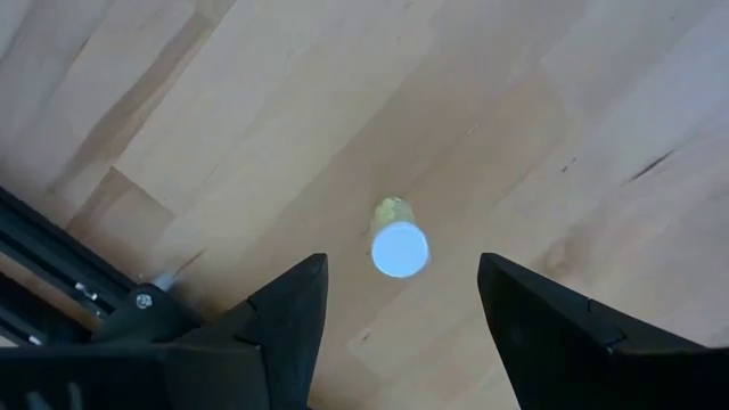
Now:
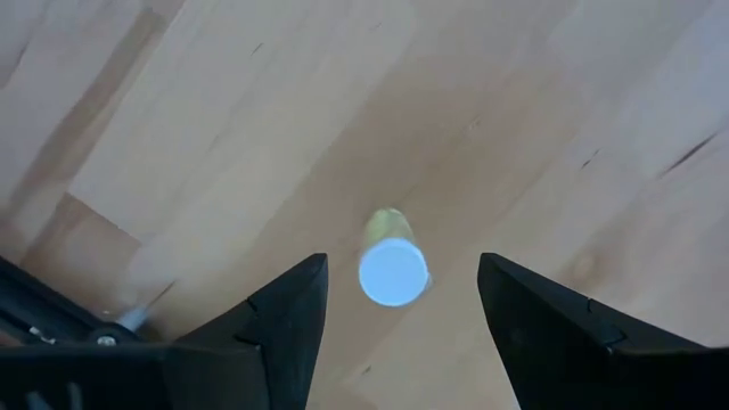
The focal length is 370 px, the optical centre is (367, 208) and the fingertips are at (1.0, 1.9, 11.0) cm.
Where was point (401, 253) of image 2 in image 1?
[408, 234]
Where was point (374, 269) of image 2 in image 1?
[385, 246]
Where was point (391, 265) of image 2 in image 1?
[400, 244]
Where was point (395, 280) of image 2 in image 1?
[402, 255]
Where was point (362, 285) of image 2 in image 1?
[373, 258]
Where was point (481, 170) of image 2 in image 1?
[476, 168]
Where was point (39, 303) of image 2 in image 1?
[83, 263]
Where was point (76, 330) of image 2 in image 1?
[116, 290]
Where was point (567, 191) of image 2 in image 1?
[548, 191]
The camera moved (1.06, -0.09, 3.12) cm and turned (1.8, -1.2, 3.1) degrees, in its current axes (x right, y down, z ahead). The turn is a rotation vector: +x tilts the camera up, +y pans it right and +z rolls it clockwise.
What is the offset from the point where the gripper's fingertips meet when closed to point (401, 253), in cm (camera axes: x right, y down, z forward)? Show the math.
Same point in image 1: (408, 234)
Lens distortion: small
With the camera's turn undone = (408, 234) rotated by (-1.8, 1.2, -3.1) degrees = (418, 243)
Disparity in x = 418 - 401 = 17 px
Pixels from centre = 418 - 367 = 51 px
Depth = (focal length × move right - pixels from centre × move ahead) / disparity = (370 × 1.06 - 51 × 3.12) / 17 = (392.2 - 159.12) / 17 = 233.08 / 17 = 13.7 cm
Right of the camera = (x - centre x) × depth / focal length = (401 - 367) × 13.7 / 370 = 1.3 cm
Down from the camera = (y - centre y) × depth / focal length = (253 - 208) × 13.7 / 370 = 1.7 cm
Offset = (right, down, depth) - fingertips = (1.3, 1.7, 13.7) - (1.0, 1.9, 11.0) = (0.3, -0.2, 2.7) cm
Between the fingers? no
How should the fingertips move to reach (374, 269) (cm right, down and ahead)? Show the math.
Same point in image 1: (385, 246)
Lens distortion: small
With the camera's turn undone = (385, 246) rotated by (-1.8, 1.2, -3.1) degrees = (395, 257)
Disparity in x = 395 - 374 = 21 px
Pixels from centre = 395 - 367 = 28 px
Depth = (focal length × move right - pixels from centre × move ahead) / disparity = (370 × 1.06 - 28 × 3.12) / 21 = (392.2 - 87.36) / 21 = 304.84 / 21 = 14.5 cm
Right of the camera = (x - centre x) × depth / focal length = (374 - 367) × 14.5 / 370 = 0.3 cm
Down from the camera = (y - centre y) × depth / focal length = (269 - 208) × 14.5 / 370 = 2.4 cm
Offset = (right, down, depth) - fingertips = (0.3, 2.4, 14.5) - (1.0, 1.9, 11.0) = (-0.7, 0.5, 3.5) cm
Between the fingers? no
